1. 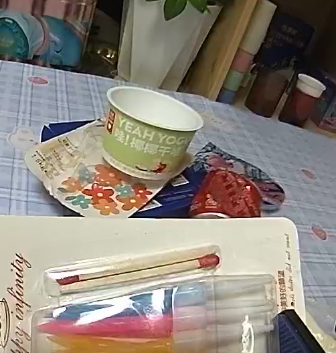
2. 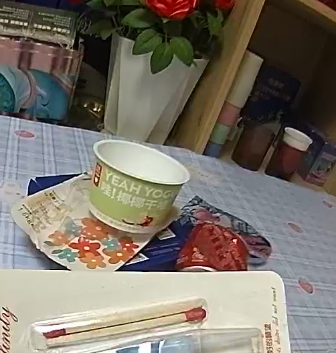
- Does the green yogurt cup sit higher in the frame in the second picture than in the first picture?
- no
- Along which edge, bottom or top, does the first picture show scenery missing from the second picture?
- bottom
